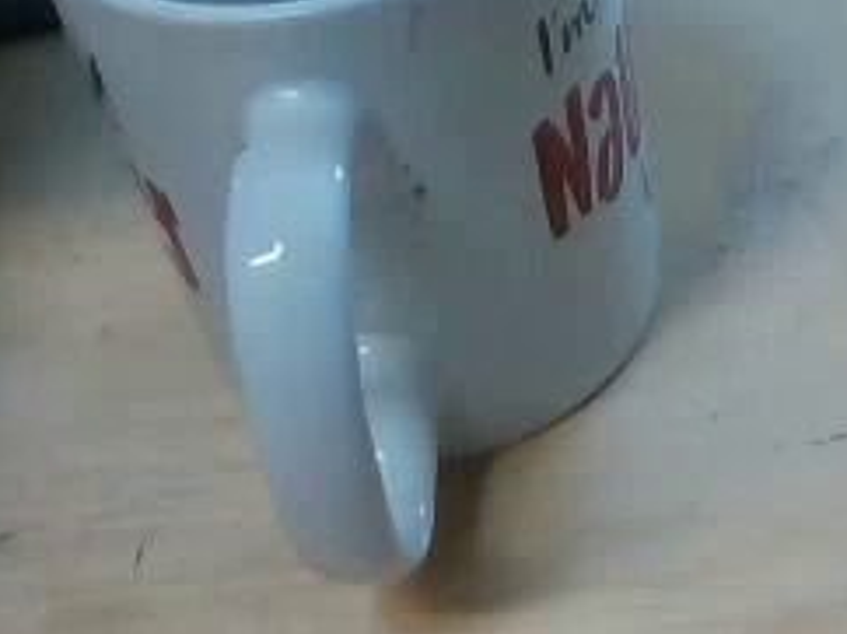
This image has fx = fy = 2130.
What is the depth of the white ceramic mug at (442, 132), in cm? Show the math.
Real size: about 7.6 cm
Opposite edges: (135, 177), (637, 105)
Apparent size = sqrt((637 - 135)^2 + (177 - 105)^2) = 507 px
Distance from the camera = focal length * real size / apparent size = 2130 * 7.6 / 507 = 31.9 cm
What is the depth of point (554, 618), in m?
0.331
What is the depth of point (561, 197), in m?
0.318
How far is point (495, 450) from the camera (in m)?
0.352
